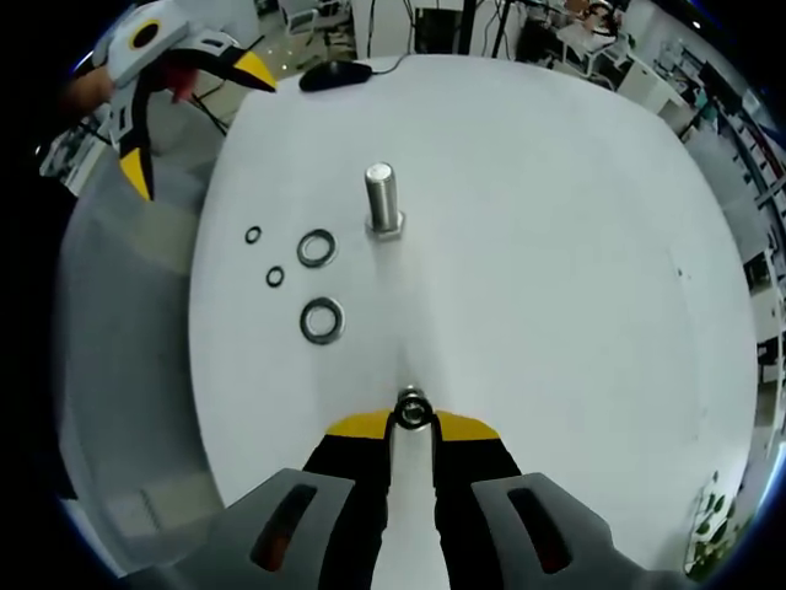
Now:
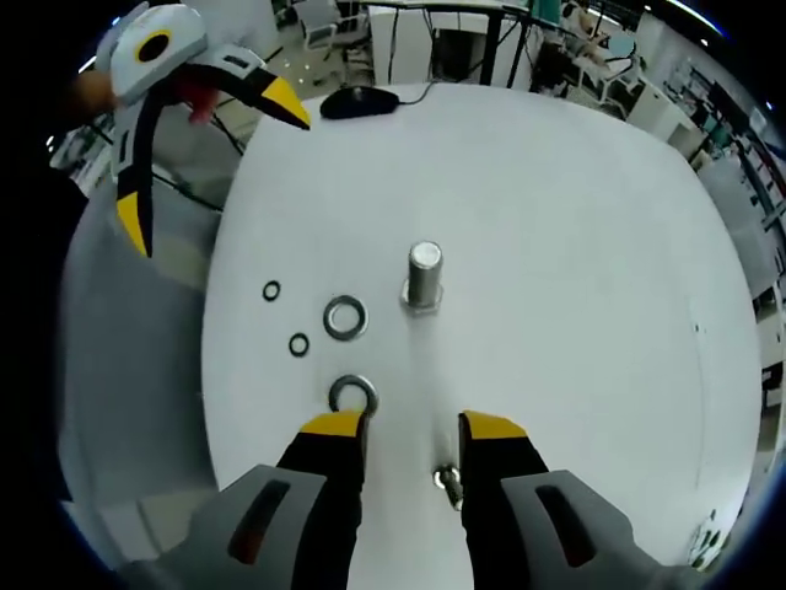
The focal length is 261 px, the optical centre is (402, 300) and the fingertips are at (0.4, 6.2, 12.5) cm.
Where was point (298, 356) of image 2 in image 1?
[274, 286]
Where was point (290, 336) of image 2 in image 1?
[267, 270]
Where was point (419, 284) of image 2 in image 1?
[379, 206]
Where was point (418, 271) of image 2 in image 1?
[373, 189]
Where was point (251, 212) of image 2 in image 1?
[234, 176]
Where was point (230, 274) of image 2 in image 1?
[216, 230]
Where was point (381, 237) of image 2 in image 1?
[349, 181]
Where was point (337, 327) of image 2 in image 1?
[309, 257]
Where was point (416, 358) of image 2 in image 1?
[382, 278]
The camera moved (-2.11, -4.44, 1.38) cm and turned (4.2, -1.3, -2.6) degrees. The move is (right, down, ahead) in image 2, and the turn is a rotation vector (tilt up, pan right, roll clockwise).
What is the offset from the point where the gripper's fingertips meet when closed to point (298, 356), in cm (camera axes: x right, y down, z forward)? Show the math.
In image 1: (274, 286)
Lens distortion: too large to triangulate
Estimated depth ~ 18.7 cm
Right of the camera ~ -8.0 cm
Down from the camera ~ 4.3 cm
Offset = (right, down, depth) - fingertips = (-8.0, 4.3, 18.7) - (0.4, 6.2, 12.5) = (-8.4, -1.9, 6.2) cm
Would closing now pinch that exact spot? no
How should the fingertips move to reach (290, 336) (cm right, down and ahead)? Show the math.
In image 1: (267, 270)
Lens distortion: too large to triangulate
Estimated depth ~ 19.3 cm
Right of the camera ~ -8.9 cm
Down from the camera ~ 2.8 cm
Offset = (right, down, depth) - fingertips = (-8.9, 2.8, 19.3) - (0.4, 6.2, 12.5) = (-9.3, -3.4, 6.8) cm
Would closing now pinch that exact spot? no
